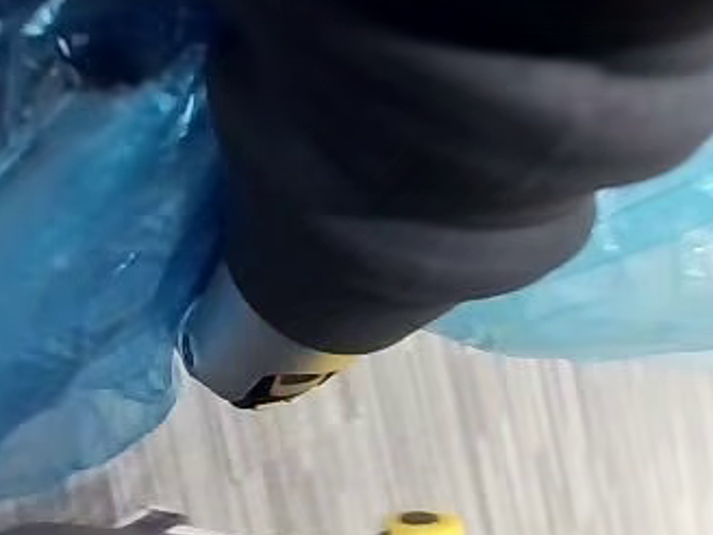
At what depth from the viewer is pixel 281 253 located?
0.295 feet

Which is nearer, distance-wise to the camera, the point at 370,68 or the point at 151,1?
the point at 370,68

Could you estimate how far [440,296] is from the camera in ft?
0.29

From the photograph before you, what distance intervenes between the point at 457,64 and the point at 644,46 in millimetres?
15

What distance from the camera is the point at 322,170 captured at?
78mm

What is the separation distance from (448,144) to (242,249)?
37 mm

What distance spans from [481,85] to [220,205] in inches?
1.99

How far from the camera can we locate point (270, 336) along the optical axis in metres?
0.10

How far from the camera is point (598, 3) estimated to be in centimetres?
5.7

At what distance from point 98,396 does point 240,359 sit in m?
0.04

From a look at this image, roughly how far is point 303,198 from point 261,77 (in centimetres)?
1.6

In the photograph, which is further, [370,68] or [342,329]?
[342,329]

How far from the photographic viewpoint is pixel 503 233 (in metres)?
0.08

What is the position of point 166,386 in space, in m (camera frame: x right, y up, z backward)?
(-0.041, -0.026, -0.138)

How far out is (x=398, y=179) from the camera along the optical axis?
7.5cm

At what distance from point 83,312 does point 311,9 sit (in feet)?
0.27

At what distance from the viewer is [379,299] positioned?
9.1 centimetres

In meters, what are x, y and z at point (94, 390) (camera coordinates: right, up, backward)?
(-0.056, -0.026, -0.132)

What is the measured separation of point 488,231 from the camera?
8.2 cm

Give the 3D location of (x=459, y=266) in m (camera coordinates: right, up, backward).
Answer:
(0.012, 0.000, -0.084)

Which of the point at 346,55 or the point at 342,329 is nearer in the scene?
the point at 346,55
